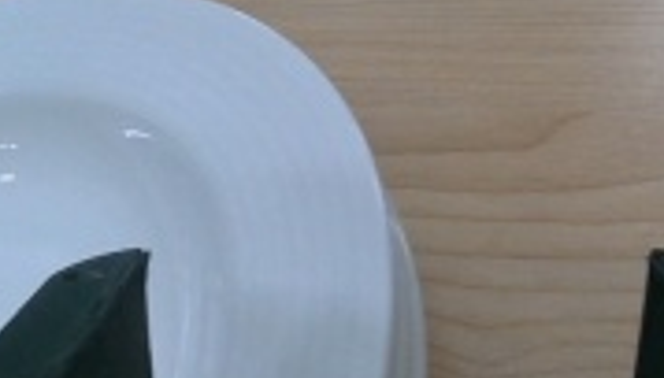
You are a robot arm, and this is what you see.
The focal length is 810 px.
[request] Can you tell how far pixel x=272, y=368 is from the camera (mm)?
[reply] 124 millimeters
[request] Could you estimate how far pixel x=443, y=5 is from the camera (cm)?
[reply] 25.1 centimeters
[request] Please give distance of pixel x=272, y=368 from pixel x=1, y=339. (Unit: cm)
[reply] 5.5 centimeters
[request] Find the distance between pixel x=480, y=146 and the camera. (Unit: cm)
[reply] 20.8 centimeters
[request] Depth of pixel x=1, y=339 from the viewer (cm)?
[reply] 7.5 centimeters
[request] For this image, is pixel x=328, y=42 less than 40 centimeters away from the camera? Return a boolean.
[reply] true
